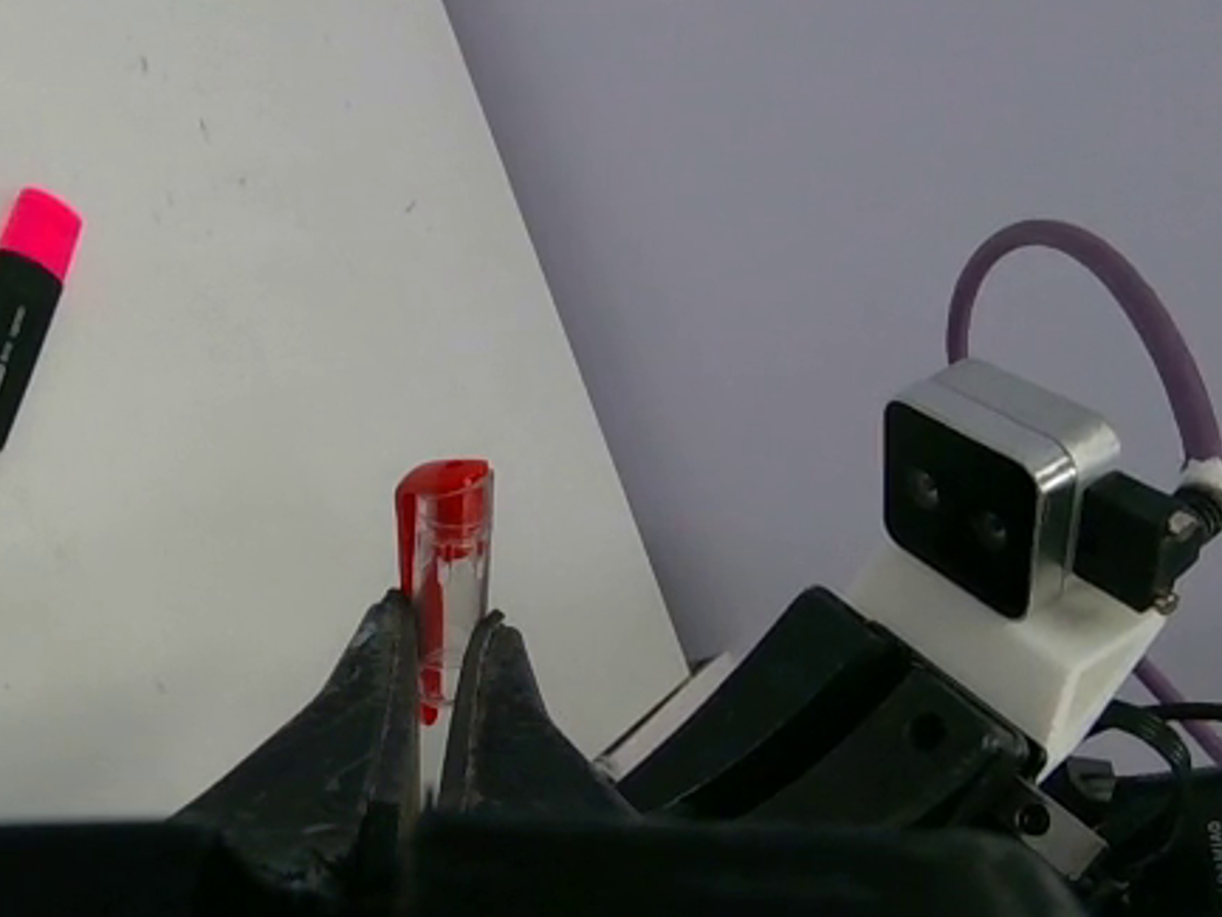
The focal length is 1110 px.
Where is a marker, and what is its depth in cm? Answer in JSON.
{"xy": [441, 498], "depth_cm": 13.3}
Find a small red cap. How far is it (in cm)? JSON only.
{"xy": [46, 227], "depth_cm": 41.0}
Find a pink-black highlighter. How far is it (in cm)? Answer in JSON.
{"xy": [21, 286], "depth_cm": 39.5}
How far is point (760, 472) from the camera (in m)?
0.733
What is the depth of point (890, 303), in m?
0.668
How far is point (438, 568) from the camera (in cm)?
13.7
